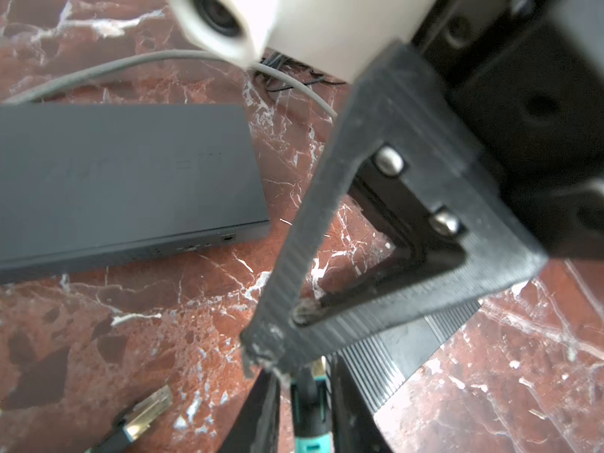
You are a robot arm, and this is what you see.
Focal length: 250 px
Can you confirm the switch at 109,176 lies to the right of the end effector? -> no
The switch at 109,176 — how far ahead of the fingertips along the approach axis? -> 97 millimeters
